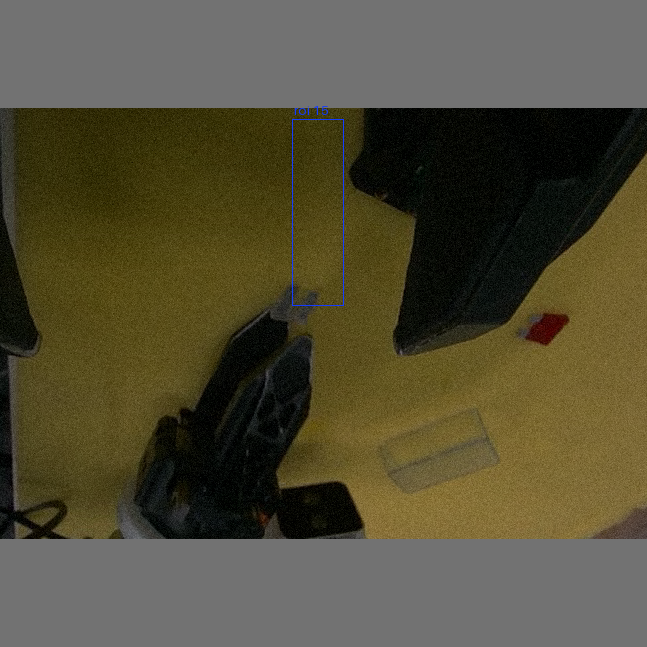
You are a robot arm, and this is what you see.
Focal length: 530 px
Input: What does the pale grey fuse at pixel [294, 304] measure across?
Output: approx. 0.7 inches
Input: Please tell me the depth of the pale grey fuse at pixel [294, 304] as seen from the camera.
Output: approx. 9.3 inches
